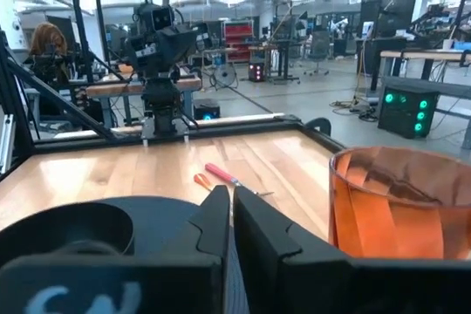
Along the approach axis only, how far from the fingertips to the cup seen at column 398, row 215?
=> around 0.045 metres
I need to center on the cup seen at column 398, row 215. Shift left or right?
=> right
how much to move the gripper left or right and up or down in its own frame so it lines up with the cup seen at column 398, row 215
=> right 0.104 metres, down 0.034 metres
